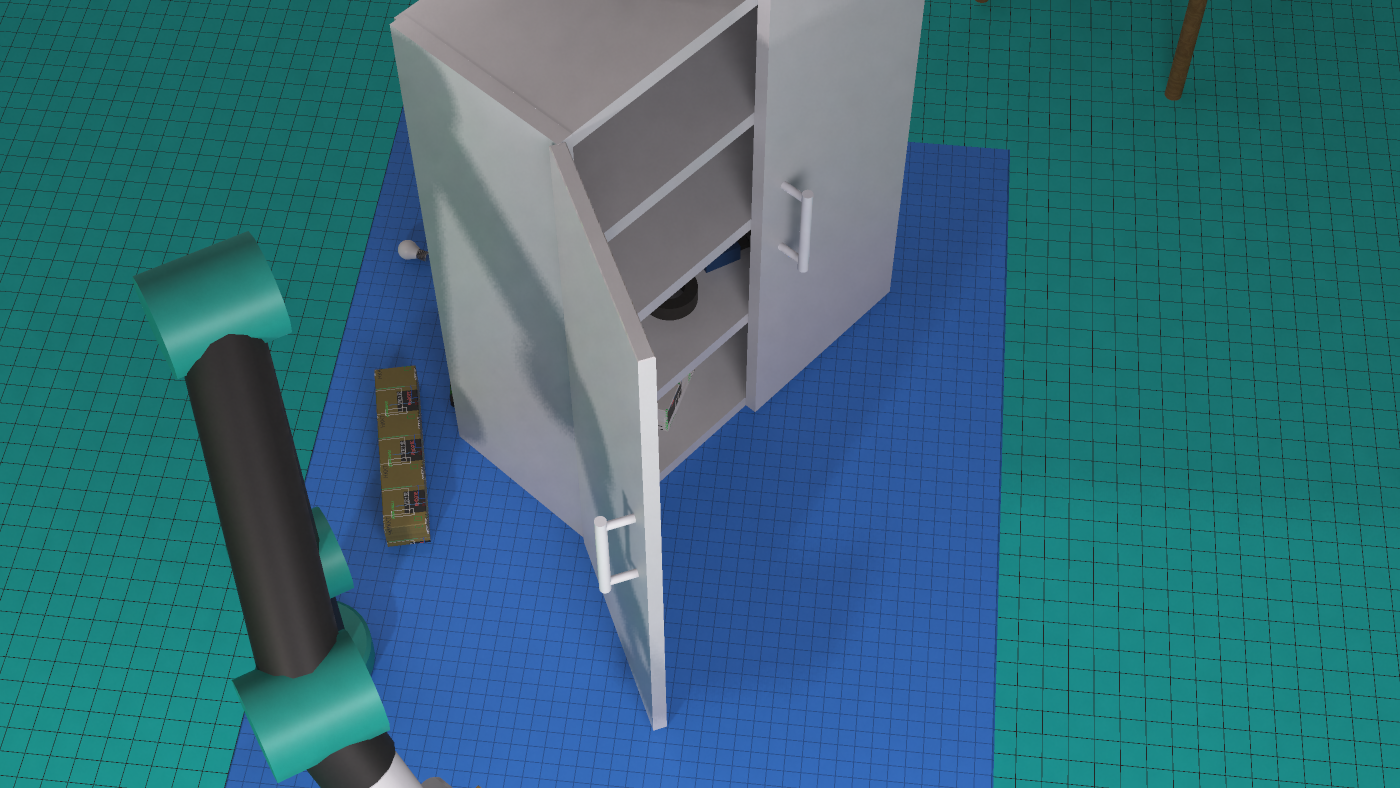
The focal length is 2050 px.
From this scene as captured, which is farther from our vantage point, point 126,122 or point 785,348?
point 126,122

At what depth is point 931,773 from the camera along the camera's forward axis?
197.2 cm

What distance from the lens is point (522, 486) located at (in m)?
2.160

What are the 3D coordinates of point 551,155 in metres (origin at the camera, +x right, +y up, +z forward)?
(-0.118, 0.189, 1.629)

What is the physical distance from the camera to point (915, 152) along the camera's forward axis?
243.7 cm

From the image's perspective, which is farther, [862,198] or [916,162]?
[916,162]

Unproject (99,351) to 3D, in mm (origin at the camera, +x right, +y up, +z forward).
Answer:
(-911, 64, 3113)

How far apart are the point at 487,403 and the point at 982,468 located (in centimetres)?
52.8

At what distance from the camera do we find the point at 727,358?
7.351 feet

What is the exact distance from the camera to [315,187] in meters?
3.304

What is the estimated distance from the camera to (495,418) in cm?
209.3

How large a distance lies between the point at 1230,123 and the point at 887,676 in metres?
1.683

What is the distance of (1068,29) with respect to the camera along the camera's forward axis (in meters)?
3.511

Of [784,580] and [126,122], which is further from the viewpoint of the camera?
[126,122]

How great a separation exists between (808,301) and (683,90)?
362 millimetres

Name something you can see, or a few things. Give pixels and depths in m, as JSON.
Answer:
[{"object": "box", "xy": [401, 456], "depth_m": 2.141}]

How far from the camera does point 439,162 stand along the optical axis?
71.07 inches

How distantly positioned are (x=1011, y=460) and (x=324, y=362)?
1038 millimetres
